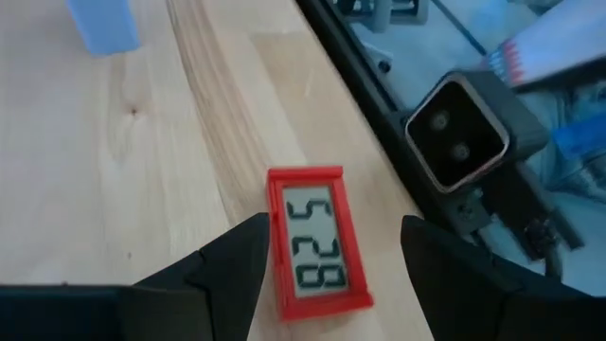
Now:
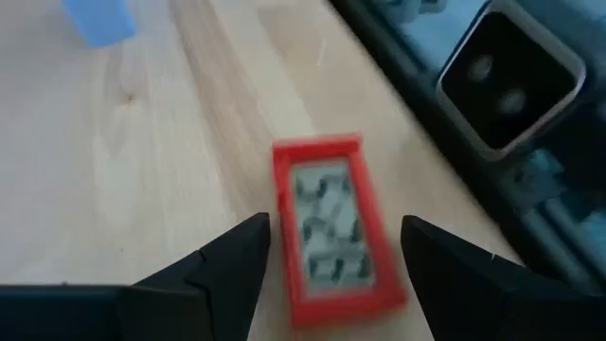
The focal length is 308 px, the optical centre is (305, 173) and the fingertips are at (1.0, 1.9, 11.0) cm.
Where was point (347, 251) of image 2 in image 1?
[327, 263]
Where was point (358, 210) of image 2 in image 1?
[337, 230]
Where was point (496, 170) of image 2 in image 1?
[444, 200]
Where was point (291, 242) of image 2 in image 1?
[282, 255]
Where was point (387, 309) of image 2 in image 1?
[358, 311]
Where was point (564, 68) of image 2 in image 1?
[497, 134]
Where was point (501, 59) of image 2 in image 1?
[455, 118]
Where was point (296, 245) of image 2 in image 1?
[287, 257]
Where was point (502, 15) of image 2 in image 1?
[459, 85]
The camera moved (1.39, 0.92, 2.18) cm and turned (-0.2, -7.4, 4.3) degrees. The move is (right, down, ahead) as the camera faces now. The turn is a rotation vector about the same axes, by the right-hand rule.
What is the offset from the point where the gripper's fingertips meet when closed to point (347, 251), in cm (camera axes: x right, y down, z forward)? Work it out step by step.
Match in image 1: (327, 263)
Lens distortion: small
Without the rotation = (327, 263) rotated by (0.2, 7.4, -4.3) degrees = (374, 260)
Disparity in x = 374 - 347 = 27 px
Pixels from centre = 374 - 305 = 69 px
Depth = (focal length · move right - pixels from centre · move ahead) / disparity = (308 · 1.39 - 69 · 2.18) / 27 = (428.12 - 150.42) / 27 = 277.7 / 27 = 10.3 cm
Right of the camera = (x - centre x) · depth / focal length = (347 - 305) · 10.3 / 308 = 1.4 cm
Down from the camera = (y - centre y) · depth / focal length = (251 - 173) · 10.3 / 308 = 2.6 cm
From the fingertips = (right, down, depth) - fingertips = (1.4, 2.6, 10.3) - (1.0, 1.9, 11.0) = (0.4, 0.7, -0.7) cm
Is that point where the fingertips would close? yes
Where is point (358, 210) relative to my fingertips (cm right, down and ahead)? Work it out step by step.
Match in image 1: (337, 230)
Lens distortion: small
Without the rotation = (337, 230) rotated by (0.2, 7.4, -4.3) degrees = (382, 226)
Disparity in x = 382 - 358 = 24 px
Pixels from centre = 382 - 305 = 77 px
Depth = (focal length · move right - pixels from centre · move ahead) / disparity = (308 · 1.39 - 77 · 2.18) / 24 = (428.12 - 167.86) / 24 = 260.26 / 24 = 10.8 cm
Right of the camera = (x - centre x) · depth / focal length = (358 - 305) · 10.8 / 308 = 1.9 cm
Down from the camera = (y - centre y) · depth / focal length = (210 - 173) · 10.8 / 308 = 1.3 cm
From the fingertips = (right, down, depth) - fingertips = (1.9, 1.3, 10.8) - (1.0, 1.9, 11.0) = (0.9, -0.6, -0.2) cm
Is that point where the fingertips would close? yes
